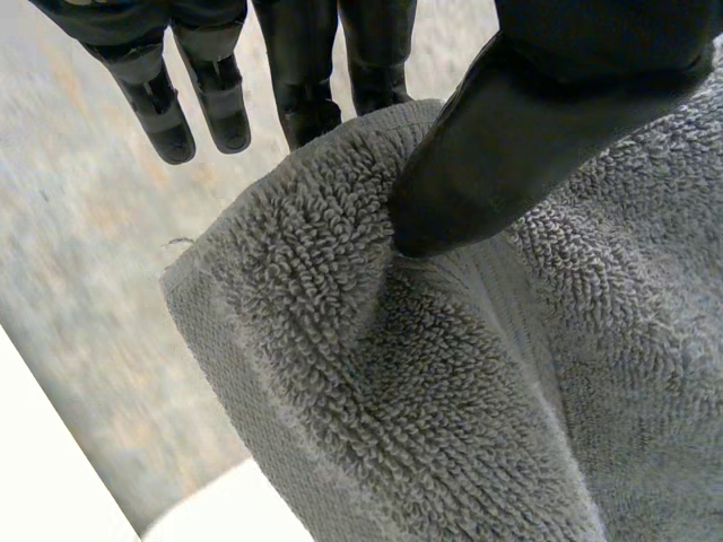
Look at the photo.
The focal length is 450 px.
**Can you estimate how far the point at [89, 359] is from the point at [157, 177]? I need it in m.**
0.271

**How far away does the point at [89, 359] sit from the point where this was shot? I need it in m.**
0.610

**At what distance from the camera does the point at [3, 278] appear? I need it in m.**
0.580

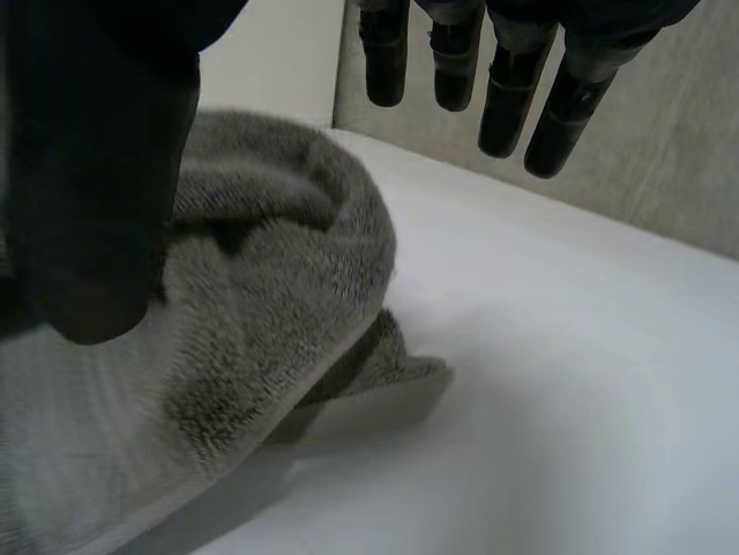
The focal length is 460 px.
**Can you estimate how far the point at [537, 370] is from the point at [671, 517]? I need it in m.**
0.092

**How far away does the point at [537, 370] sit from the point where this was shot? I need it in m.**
0.265

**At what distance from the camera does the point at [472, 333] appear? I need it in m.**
0.294

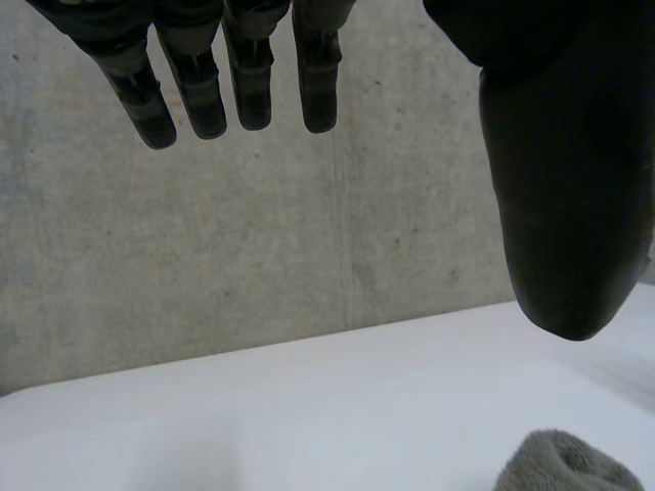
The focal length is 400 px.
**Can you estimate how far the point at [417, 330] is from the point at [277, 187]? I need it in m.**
0.345

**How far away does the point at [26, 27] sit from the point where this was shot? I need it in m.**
0.534

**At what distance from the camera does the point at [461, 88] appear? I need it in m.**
0.713

